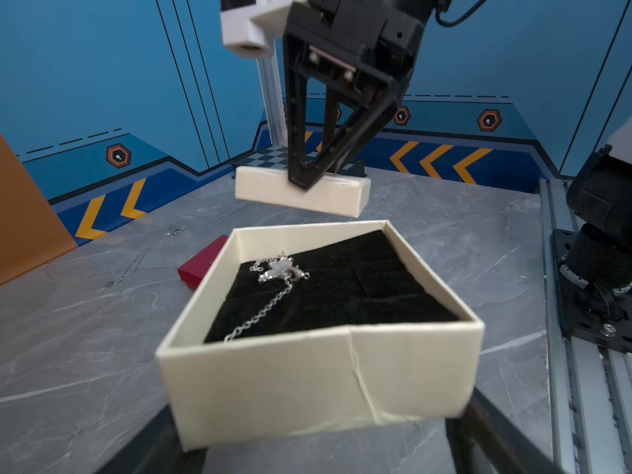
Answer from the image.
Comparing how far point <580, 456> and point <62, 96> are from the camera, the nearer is point <580, 456>.
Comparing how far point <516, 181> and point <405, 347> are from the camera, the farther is point <516, 181>.
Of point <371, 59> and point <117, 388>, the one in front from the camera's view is point <371, 59>.
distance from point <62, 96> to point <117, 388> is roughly 482 mm
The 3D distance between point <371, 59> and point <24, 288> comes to 582 mm.
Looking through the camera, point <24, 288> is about 432 mm away.
